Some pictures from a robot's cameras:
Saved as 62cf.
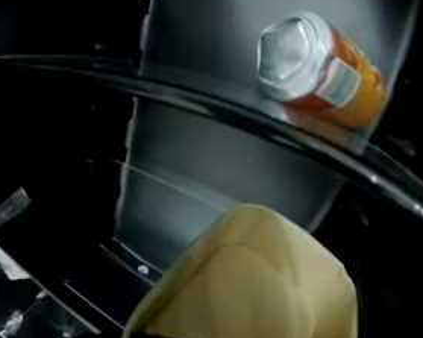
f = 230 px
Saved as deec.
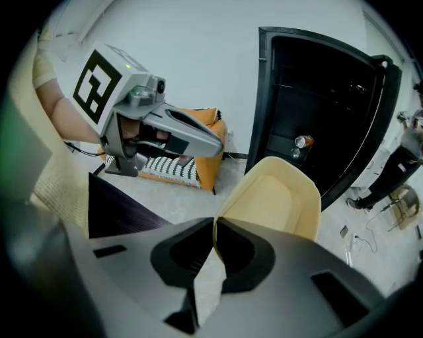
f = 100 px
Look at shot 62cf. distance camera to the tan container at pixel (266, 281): 0.169 m.
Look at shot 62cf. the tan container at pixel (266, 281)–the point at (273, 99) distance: 0.131 m.
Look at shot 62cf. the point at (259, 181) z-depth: 0.291 m.
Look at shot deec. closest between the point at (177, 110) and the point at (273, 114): The point at (177, 110).
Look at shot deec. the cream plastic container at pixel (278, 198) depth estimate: 0.155 m.
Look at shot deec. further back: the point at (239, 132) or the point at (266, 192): The point at (239, 132).
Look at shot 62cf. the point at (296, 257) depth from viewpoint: 0.181 m.
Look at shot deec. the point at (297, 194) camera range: 0.154 m.
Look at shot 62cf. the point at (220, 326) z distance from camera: 0.134 m.
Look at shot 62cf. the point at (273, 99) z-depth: 0.174 m.
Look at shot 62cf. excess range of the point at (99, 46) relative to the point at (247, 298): 0.067 m.
